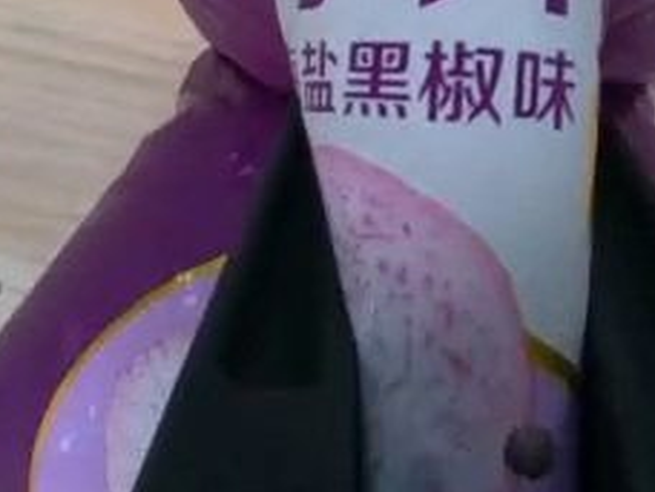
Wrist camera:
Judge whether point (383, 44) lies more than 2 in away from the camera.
Yes
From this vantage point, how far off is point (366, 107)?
3.2 in
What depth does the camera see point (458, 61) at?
3.1 in
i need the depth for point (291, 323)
3.3 in
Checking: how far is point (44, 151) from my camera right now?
9.6 in
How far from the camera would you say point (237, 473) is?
2.8 in
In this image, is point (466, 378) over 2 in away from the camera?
Yes
